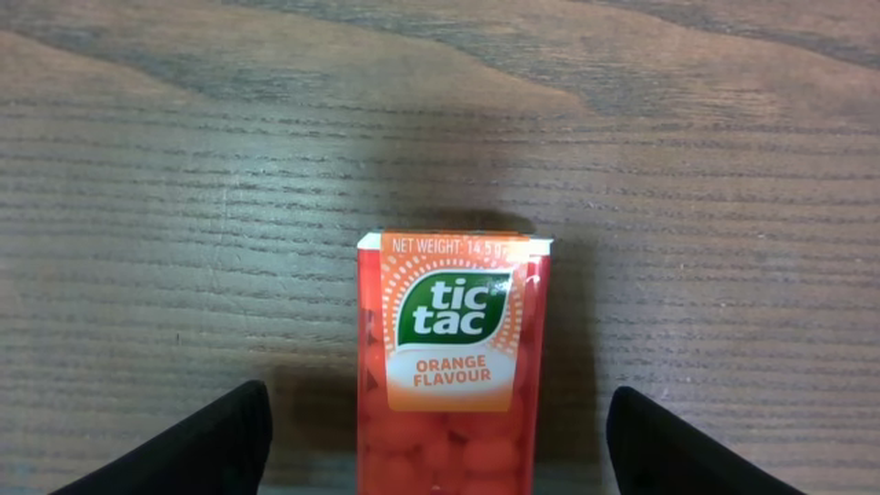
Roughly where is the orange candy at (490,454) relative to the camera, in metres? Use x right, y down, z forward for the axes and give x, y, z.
(0.012, 0.042, 0.090)
